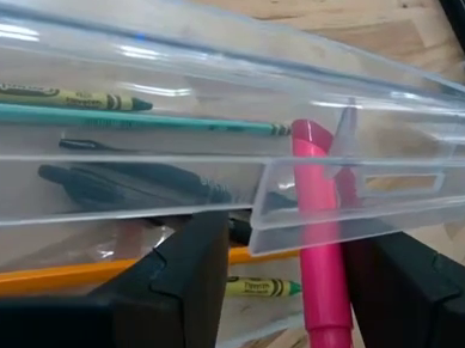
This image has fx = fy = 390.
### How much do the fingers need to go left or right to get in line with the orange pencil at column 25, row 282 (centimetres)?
left: 9.4 cm

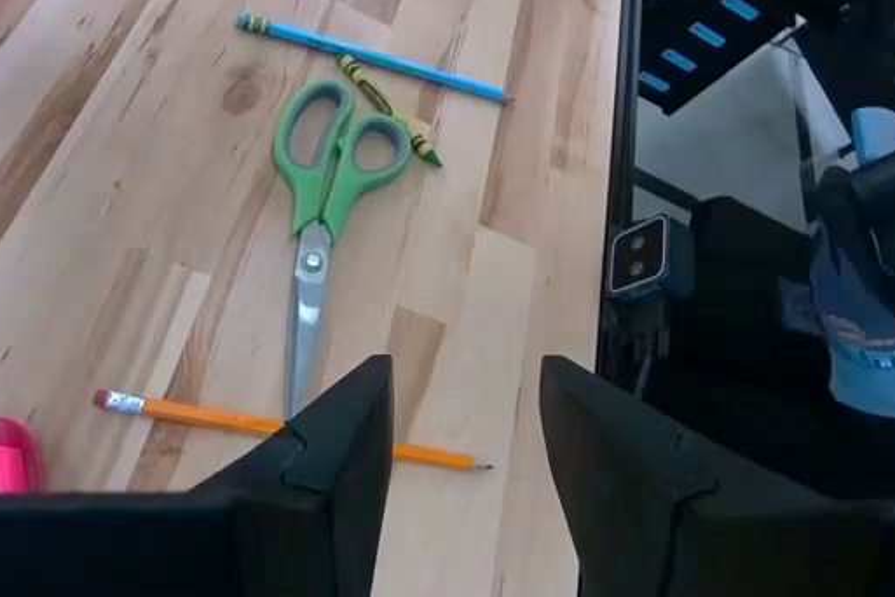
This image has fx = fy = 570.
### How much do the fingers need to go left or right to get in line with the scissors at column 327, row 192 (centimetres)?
left: 6.4 cm

